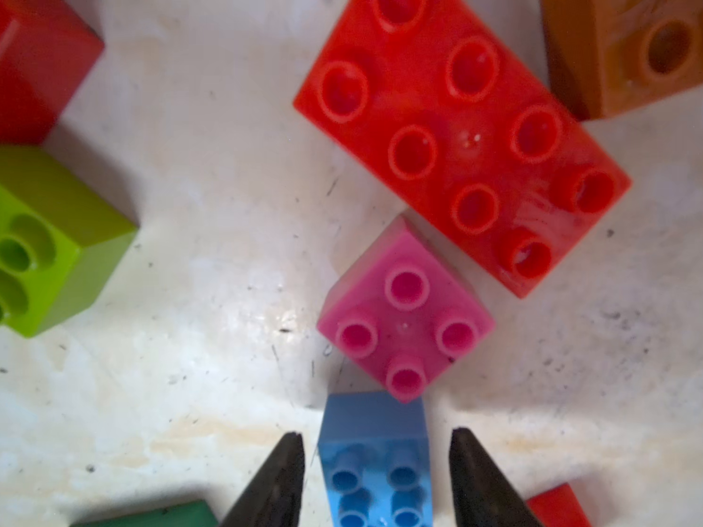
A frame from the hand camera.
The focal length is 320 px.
If the light blue brick at pixel <375, 486> and the blurred brown brick at pixel <661, 54> were towed in a line straight toward the camera, would the blurred brown brick at pixel <661, 54> be in front? Return JSON.

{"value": "yes"}

In the camera image, with column numbers increasing rightward, does the blurred brown brick at pixel <661, 54> have a smaller or larger column number than the gripper? Return JSON.

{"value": "larger"}

Suppose a toss meant for the blurred brown brick at pixel <661, 54> hit the light blue brick at pixel <375, 486> instead. Did it go wide to the right or left of the target, as seen by the camera? Return JSON.

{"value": "left"}

Moving your eyes downward from the top of the picture, which do you hit first: the blurred brown brick at pixel <661, 54> or the lime brick at pixel <10, 235>? Return JSON.

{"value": "the blurred brown brick"}

If a divider were set up midway between the lime brick at pixel <10, 235> and the light blue brick at pixel <375, 486>, which compartment would the light blue brick at pixel <375, 486> end up in, from the camera's view: right or left? Return JSON.

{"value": "right"}

